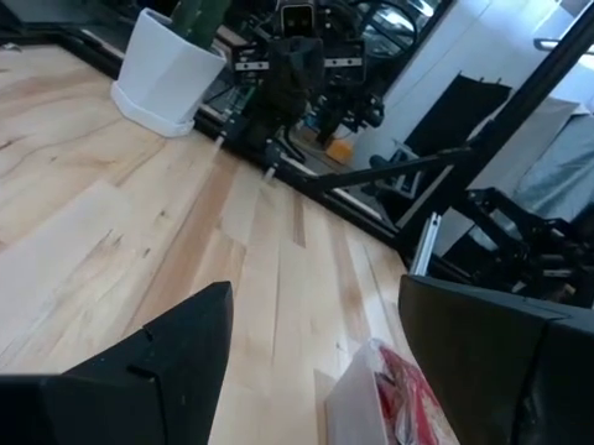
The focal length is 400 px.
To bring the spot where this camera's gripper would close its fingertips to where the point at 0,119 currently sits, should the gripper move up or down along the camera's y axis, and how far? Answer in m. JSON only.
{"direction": "up", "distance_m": 0.129}

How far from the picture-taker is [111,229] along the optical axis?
36.5 centimetres

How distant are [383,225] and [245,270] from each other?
488 mm

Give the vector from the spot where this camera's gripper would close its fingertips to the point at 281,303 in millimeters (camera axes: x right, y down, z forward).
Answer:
(-22, 69, 331)

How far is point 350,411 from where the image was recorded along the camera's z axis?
0.992 feet

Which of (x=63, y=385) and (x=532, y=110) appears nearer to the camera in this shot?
(x=63, y=385)

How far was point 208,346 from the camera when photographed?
81 millimetres

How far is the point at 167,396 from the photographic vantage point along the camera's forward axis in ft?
0.201

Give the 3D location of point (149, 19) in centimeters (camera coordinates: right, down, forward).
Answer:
(-20.6, -28.3, 54.7)

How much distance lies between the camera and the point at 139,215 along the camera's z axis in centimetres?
41.3

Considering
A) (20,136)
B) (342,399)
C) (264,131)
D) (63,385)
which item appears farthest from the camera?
(264,131)

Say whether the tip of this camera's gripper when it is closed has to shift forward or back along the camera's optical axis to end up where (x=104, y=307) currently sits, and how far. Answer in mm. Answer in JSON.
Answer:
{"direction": "forward", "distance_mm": 176}

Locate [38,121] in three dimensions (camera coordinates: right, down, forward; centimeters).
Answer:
(-29.7, -11.6, 44.4)

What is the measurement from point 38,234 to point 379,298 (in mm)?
458

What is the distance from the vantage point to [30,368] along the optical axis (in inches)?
8.57

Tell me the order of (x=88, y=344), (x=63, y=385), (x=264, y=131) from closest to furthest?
(x=63, y=385) < (x=88, y=344) < (x=264, y=131)

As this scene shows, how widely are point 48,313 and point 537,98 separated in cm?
81.4

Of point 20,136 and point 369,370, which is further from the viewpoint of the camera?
point 20,136

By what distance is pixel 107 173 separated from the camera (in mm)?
442

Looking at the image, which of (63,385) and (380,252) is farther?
(380,252)

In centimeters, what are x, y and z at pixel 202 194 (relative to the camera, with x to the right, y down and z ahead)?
(-13.2, -3.8, 55.0)

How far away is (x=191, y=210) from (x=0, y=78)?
0.943ft

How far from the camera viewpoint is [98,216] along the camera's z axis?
14.52 inches

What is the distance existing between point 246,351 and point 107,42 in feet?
2.273

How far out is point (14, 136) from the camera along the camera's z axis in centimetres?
39.3

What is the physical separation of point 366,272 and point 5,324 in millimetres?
523

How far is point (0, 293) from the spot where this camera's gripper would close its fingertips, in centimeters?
23.9
